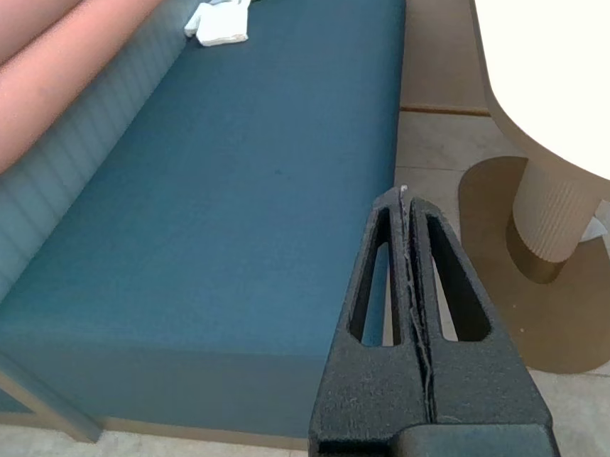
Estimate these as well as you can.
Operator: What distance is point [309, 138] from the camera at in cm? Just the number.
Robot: 86.9
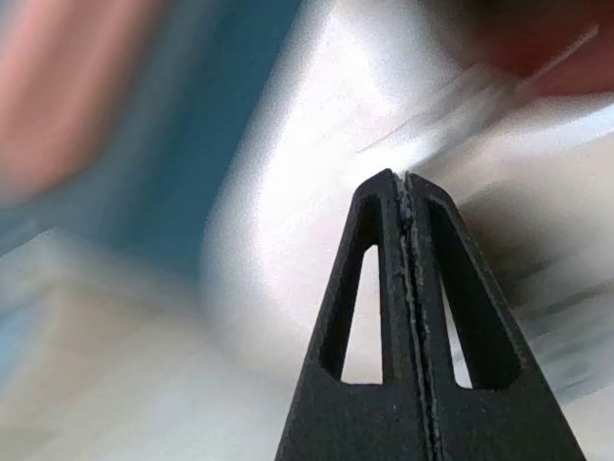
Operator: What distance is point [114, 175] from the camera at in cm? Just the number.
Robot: 130.7
